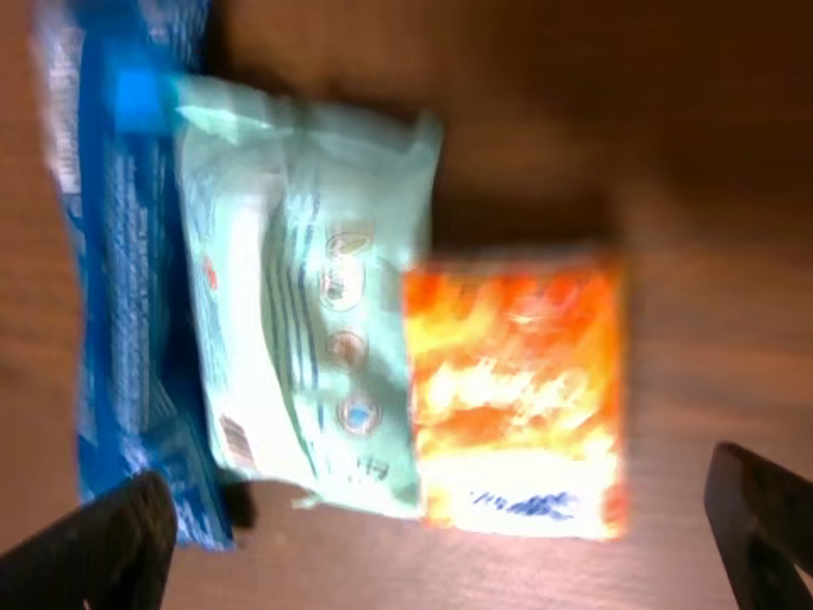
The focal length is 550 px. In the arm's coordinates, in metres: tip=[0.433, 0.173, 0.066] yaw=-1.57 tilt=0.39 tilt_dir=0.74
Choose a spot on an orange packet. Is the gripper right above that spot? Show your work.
Orange packet: pixel (514, 322)
Spot straight below the gripper: (474, 414)
Error right in the picture ≈ 0.010 m
Error up in the picture ≈ 0.025 m
Picture right, in the arm's axes = (cos(yaw), sin(yaw)) = (cos(-1.57), sin(-1.57)) = (0.001, -1.000)
Picture up, in the arm's axes = (-sin(yaw), cos(yaw)) = (1.000, 0.001)
Move = error right × picture right + error up × picture up = 0.010 × (0.001, -1.000) + 0.025 × (1.000, 0.001) = (0.025, -0.010) m
New position = tip + move = (0.433, 0.173) + (0.025, -0.010) = (0.458, 0.163) m
Distance to move = √(0.025² + (-0.010)²) = 0.027 m
Lined up (within 0.02 m)? 0.027 ≥ 0.02, so no
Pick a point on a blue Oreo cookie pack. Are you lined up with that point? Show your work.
Blue Oreo cookie pack: pixel (110, 41)
Spot straight below the gripper: (474, 414)
Error right in the picture ≈ -0.097 m
Error up in the picture ≈ 0.095 m
Picture right, in the arm's axes = (cos(yaw), sin(yaw)) = (cos(-1.57), sin(-1.57)) = (0.001, -1.000)
Picture up, in the arm's axes = (-sin(yaw), cos(yaw)) = (1.000, 0.001)
Move = error right × picture right + error up × picture up = -0.097 × (0.001, -1.000) + 0.095 × (1.000, 0.001) = (0.095, 0.097) m
New position = tip + move = (0.433, 0.173) + (0.095, 0.097) = (0.528, 0.270) m
Distance to move = √(0.095² + 0.097²) = 0.136 m
Lined up (within 0.02 m)? 0.136 ≥ 0.02, so no
